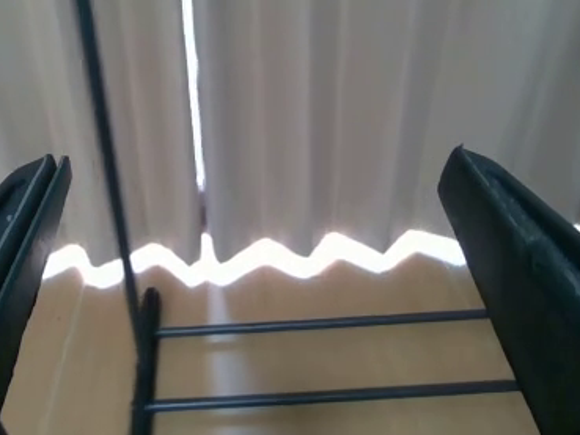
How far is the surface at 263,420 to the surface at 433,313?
40.5 cm
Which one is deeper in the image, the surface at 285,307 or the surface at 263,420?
The surface at 285,307
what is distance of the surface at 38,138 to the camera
95.2 cm
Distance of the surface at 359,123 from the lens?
100.2 cm
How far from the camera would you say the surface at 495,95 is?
99.5 cm
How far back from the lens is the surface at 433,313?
108.7 cm
